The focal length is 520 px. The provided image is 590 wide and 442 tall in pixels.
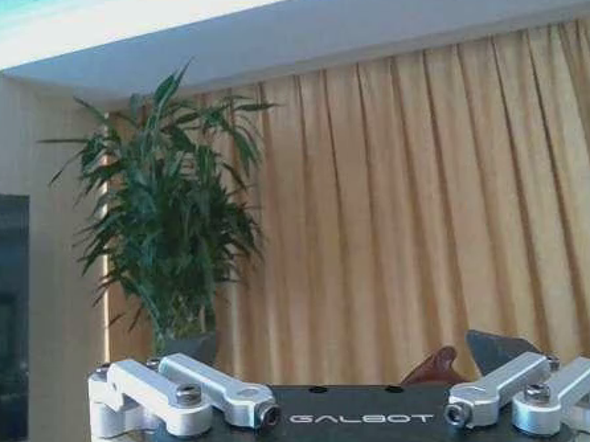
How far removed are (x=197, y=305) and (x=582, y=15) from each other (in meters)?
2.226

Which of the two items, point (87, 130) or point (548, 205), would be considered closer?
point (548, 205)

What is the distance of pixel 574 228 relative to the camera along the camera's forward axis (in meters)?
2.265

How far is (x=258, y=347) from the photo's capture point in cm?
262.8

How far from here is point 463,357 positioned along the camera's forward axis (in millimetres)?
2246

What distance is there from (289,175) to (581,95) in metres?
1.467

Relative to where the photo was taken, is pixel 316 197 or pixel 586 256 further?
pixel 316 197

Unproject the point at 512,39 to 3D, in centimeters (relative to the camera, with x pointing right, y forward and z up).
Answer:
(107.3, 251.0, 89.7)

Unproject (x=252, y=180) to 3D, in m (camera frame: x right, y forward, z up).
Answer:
(-0.221, 2.722, 0.209)

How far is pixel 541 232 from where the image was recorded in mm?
2308

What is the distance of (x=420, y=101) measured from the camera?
2601 mm

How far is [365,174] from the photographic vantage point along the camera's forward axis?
262.3cm

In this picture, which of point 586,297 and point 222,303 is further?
point 222,303

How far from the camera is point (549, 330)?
226.0 cm

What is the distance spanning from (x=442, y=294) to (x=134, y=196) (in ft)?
4.683

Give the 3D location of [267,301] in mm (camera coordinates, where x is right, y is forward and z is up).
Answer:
(-136, 2659, -407)

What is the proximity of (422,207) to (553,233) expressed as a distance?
1.964 ft

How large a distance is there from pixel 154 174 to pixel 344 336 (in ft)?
3.901

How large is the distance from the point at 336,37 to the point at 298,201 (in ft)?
2.720

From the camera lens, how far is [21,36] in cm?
236.0

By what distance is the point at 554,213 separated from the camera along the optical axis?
229.4 centimetres
